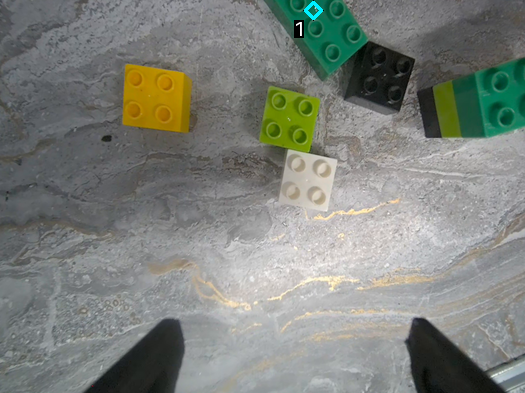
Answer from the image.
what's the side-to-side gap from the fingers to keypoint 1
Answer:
right by 0.4 inches
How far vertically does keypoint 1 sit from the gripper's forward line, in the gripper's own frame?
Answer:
up by 3.9 inches
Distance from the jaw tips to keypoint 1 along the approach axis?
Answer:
approx. 4.8 inches
